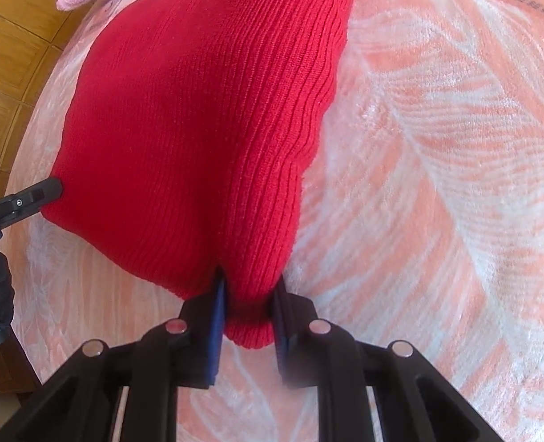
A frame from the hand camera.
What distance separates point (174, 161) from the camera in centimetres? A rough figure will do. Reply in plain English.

Somewhere near 12 centimeters.

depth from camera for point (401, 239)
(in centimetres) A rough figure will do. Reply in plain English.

Approximately 11 centimeters.

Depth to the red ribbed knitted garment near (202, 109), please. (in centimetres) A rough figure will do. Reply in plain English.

About 11 centimeters from the camera.

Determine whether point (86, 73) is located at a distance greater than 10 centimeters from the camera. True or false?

True.

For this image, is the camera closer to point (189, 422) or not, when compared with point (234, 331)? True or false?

False.

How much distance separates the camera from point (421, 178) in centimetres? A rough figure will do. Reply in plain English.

Close to 10 centimeters.

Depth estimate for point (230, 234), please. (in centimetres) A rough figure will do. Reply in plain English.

That's 10 centimeters.

